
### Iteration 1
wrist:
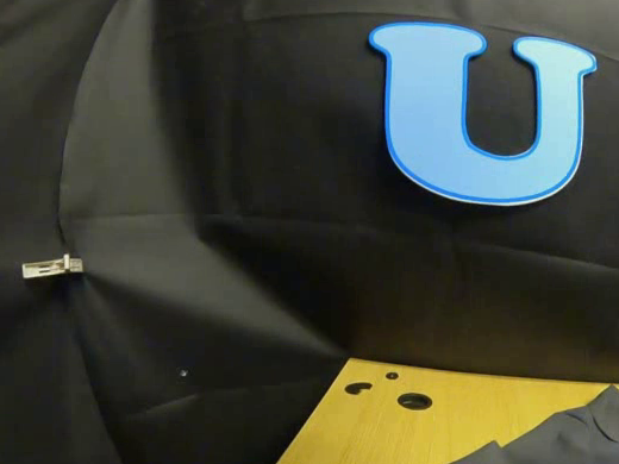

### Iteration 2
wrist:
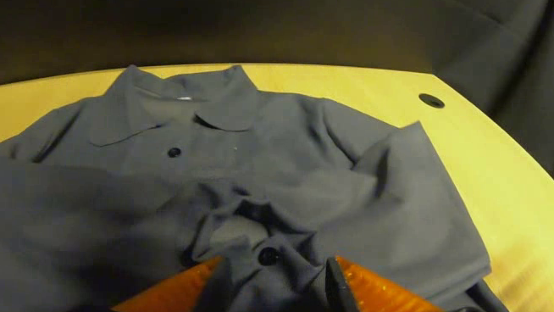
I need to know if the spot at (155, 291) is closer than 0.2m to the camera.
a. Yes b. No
a
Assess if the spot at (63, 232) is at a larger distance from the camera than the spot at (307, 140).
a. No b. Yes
a
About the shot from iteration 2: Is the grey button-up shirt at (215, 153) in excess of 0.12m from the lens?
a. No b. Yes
b
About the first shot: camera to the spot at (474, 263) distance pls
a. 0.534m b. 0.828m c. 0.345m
a
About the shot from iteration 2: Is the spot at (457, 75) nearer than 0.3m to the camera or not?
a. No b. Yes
a
